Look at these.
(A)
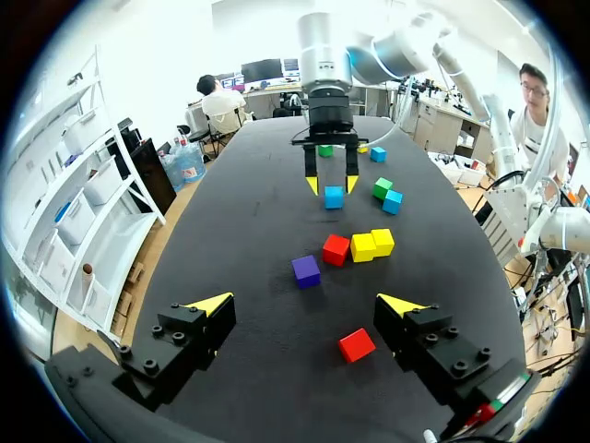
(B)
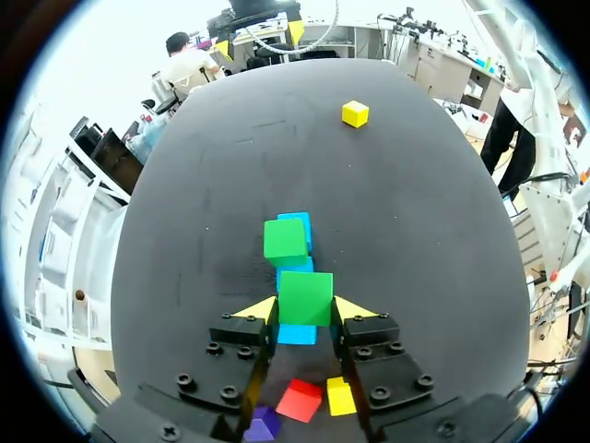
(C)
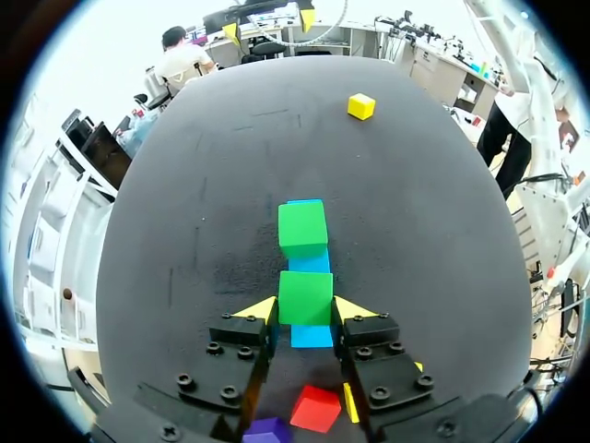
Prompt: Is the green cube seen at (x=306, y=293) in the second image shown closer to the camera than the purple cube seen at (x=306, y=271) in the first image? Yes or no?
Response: Yes.

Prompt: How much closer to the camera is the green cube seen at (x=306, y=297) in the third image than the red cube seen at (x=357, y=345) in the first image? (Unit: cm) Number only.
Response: 6.8

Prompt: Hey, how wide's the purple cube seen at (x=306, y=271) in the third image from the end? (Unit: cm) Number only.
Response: 3.2

